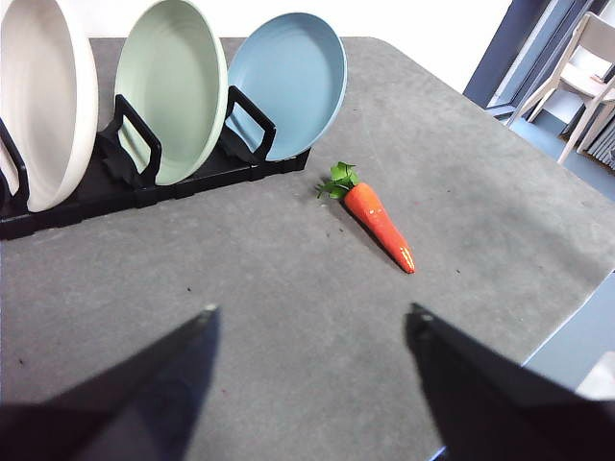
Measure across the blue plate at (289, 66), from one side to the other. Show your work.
Actual size ≈ 14.1 cm
Opposite edges: (254, 102), (345, 57)
Size in the image = √((345 − 254)² + (102 − 57)²) = 102 px
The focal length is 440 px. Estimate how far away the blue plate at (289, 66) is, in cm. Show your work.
Distance = focal length × actual size ÷ size in the image = 440 × 14.1 ÷ 102 = 60.8 cm
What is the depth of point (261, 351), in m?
0.408
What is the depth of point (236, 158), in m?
0.587
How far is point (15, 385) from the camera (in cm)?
33.5
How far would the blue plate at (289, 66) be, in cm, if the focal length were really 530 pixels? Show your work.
Distance = focal length × actual size ÷ size in the image = 530 × 14.1 ÷ 102 = 73.3 cm
